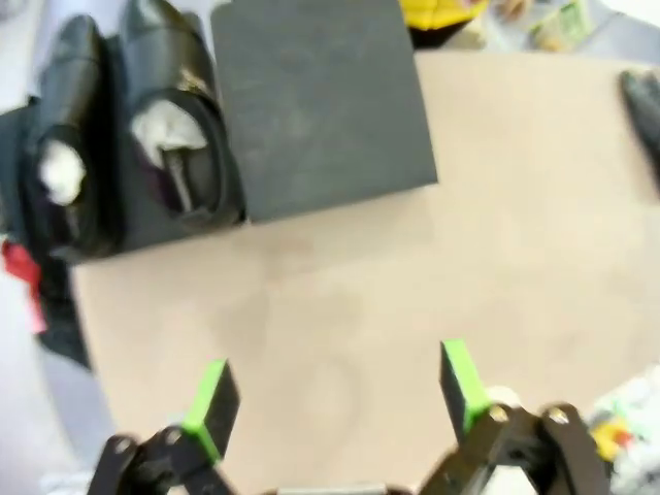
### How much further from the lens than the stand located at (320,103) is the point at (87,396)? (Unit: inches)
I'd say 34.2 in.

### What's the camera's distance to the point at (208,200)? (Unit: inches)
11.4 in.

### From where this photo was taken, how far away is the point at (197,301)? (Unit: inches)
16.9 in or so.

